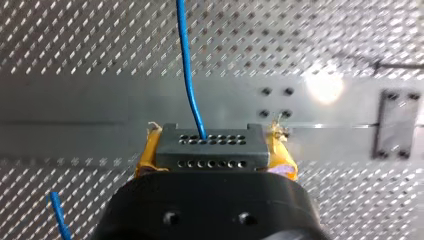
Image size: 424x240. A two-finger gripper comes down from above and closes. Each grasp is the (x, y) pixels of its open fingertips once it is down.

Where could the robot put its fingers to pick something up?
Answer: [[38, 194], [80, 202]]

